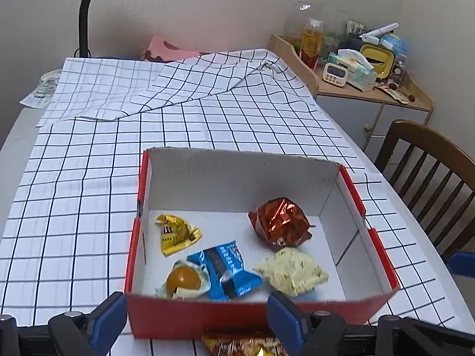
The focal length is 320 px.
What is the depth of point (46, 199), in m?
0.471
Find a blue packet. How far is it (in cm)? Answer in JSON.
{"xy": [226, 270], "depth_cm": 37.0}
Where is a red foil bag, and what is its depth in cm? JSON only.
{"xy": [280, 222], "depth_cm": 41.4}
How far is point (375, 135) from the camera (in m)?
0.982
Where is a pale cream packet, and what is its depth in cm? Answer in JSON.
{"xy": [292, 270], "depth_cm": 34.8}
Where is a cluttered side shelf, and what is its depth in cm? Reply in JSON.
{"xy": [369, 84], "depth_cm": 87.5}
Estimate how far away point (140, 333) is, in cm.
32.3
